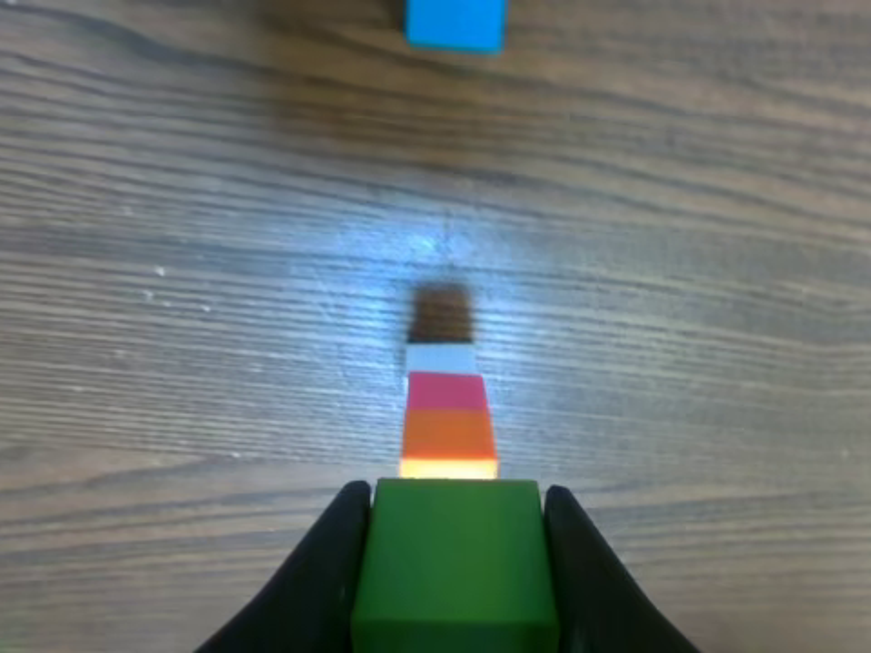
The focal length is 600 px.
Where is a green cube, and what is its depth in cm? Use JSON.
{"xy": [456, 590], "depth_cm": 7.7}
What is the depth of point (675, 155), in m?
0.203
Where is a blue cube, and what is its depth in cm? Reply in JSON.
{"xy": [440, 28], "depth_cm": 15.9}
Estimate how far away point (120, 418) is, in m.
0.233
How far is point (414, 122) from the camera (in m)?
0.195
